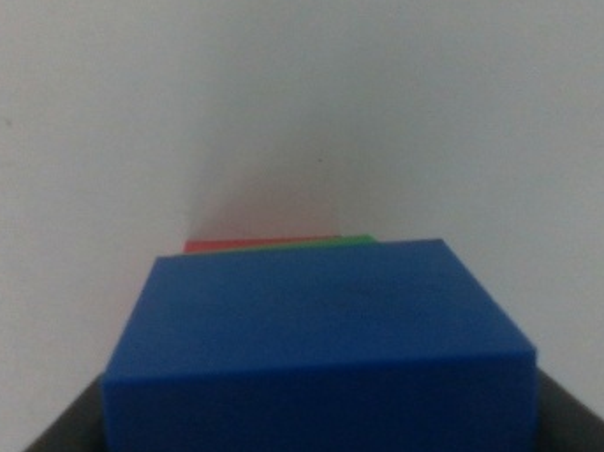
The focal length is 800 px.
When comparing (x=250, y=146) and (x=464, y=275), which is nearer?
(x=464, y=275)

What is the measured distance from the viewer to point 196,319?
12.2 cm

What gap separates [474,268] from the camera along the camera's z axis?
26.2cm

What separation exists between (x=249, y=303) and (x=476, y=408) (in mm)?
44

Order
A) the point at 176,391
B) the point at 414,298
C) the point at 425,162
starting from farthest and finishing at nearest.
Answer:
1. the point at 425,162
2. the point at 414,298
3. the point at 176,391

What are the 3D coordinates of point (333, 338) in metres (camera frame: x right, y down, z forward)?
(0.004, 0.016, 0.110)

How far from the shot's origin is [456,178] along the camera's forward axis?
0.259 m

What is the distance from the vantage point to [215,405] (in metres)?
0.098

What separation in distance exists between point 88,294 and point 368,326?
0.150 m

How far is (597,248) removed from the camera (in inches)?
10.51

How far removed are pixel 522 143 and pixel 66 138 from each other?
0.472ft

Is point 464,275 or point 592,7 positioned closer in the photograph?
point 464,275

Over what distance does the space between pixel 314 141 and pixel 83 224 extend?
0.075 m

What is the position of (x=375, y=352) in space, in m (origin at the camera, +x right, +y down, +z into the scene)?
(0.010, 0.016, 0.103)

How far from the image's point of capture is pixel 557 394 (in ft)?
0.348

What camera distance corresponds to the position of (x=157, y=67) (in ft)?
0.793

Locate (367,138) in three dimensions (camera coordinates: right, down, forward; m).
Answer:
(0.021, -0.028, 0.253)

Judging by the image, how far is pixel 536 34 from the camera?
0.258m

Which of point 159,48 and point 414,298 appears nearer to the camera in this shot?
point 414,298

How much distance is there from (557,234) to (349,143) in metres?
0.076

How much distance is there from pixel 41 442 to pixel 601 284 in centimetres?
21.6

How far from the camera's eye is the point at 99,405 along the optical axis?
0.109 meters

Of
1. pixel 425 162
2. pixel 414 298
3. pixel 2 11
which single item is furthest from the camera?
pixel 425 162
